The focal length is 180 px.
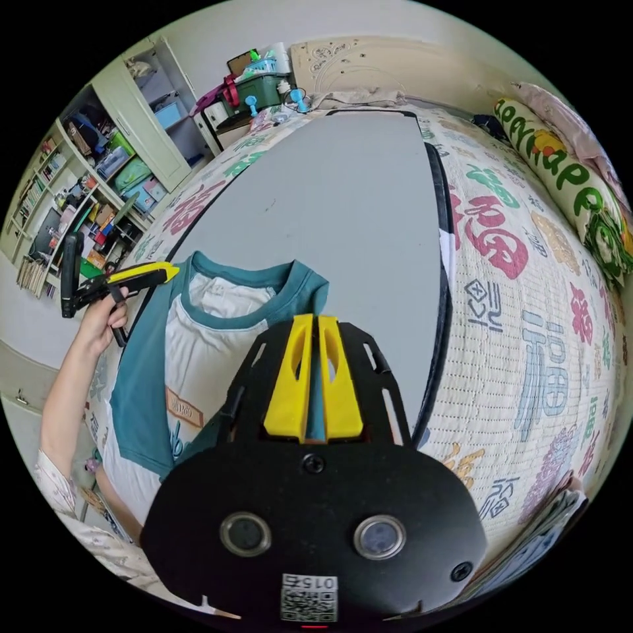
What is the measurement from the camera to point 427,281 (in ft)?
0.99

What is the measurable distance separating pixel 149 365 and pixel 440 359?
2.198 feet

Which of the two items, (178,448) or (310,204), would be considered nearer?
(178,448)

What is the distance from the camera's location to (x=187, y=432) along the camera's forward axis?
30.0 centimetres

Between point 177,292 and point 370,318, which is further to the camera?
point 177,292

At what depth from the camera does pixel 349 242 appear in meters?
0.36

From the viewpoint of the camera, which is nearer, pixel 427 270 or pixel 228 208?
pixel 427 270

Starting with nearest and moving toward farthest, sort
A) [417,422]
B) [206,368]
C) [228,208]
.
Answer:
[417,422]
[206,368]
[228,208]

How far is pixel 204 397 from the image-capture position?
31.9cm

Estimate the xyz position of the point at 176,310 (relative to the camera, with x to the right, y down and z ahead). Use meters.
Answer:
(-0.352, -0.027, 0.406)

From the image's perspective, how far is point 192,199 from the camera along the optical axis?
2.474 feet

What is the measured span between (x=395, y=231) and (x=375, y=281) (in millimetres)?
140

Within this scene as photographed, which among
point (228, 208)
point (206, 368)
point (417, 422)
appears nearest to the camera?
point (417, 422)

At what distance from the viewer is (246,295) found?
36.3 cm

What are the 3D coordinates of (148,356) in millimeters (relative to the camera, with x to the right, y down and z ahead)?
(-457, 97, 391)

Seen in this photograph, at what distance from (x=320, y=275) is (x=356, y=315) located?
0.324 ft

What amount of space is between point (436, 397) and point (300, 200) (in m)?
0.56

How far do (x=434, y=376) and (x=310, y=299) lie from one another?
25.0 centimetres

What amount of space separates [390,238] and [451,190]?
36.2cm

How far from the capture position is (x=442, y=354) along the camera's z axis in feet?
0.88

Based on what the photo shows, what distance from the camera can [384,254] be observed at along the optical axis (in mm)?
337

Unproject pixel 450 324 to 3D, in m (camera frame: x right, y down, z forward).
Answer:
(0.249, 0.005, 0.282)

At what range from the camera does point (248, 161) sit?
29.30 inches
